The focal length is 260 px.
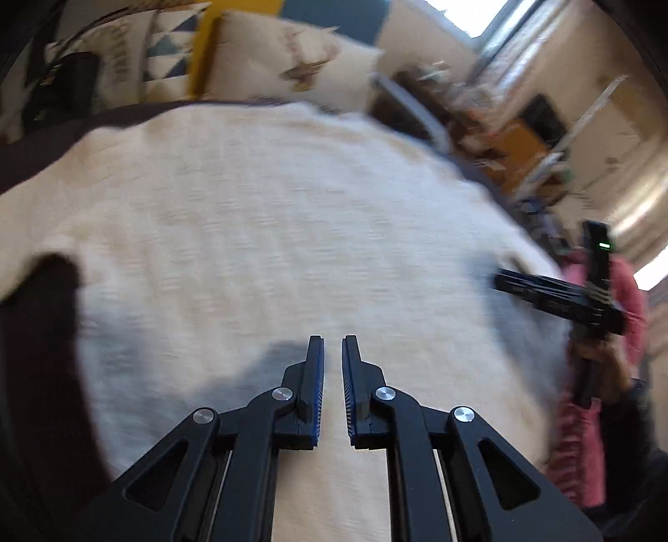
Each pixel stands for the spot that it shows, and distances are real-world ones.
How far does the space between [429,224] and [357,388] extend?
0.225 meters

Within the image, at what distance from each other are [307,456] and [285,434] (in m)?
0.067

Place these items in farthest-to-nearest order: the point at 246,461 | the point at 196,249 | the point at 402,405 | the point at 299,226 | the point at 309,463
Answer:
the point at 299,226, the point at 196,249, the point at 309,463, the point at 402,405, the point at 246,461

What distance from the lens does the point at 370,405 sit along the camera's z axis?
0.076 m

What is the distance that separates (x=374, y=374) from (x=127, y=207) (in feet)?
0.592

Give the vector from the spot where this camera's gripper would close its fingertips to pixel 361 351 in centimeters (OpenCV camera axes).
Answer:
(1.9, 1.1, 2.2)

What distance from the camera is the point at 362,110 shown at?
0.694 m

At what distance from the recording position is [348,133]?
283 mm

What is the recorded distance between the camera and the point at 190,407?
0.098 meters

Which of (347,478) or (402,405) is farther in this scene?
(347,478)

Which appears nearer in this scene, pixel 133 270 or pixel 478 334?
pixel 133 270

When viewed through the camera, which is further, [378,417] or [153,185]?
[153,185]

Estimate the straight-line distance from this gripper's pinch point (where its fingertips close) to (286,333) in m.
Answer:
0.026

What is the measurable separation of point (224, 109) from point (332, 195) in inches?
6.16

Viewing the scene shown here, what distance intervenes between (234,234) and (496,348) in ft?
0.827

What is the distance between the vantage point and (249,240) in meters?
0.160

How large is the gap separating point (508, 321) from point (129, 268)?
0.349 meters

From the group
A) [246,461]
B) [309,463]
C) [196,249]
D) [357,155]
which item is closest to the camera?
[246,461]

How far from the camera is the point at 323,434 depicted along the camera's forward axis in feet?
0.392

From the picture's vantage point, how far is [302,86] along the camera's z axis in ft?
1.798

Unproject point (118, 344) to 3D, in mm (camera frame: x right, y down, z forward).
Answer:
(-109, 34, 94)

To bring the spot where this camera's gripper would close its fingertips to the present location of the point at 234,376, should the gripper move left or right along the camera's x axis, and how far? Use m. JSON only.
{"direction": "left", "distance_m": 0.049}

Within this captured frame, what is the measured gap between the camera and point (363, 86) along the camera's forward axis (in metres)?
0.624

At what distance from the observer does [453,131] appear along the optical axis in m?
0.865

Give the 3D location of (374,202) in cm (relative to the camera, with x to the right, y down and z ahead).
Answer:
(4.2, -7.2, 23.6)

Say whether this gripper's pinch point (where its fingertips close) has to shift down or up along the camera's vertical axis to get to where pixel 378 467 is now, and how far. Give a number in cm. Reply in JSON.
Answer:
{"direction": "down", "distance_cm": 7.8}

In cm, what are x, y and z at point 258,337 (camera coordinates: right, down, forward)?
(-3.9, 3.2, 13.1)
